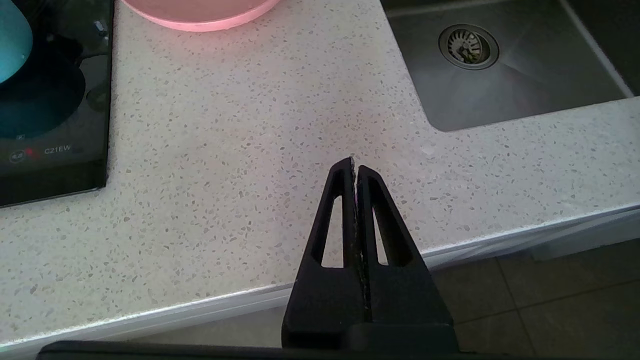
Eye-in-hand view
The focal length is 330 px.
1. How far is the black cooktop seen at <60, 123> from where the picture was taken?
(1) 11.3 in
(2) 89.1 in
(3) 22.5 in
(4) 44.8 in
1
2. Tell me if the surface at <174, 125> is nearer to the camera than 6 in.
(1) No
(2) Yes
1
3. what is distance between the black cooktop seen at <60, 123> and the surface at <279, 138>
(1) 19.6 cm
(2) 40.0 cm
1
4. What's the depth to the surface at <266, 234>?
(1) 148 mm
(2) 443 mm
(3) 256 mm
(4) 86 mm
3
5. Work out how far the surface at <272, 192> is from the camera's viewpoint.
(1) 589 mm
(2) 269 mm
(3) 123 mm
2
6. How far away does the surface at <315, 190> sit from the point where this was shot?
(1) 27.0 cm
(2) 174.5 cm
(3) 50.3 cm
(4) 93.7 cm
1
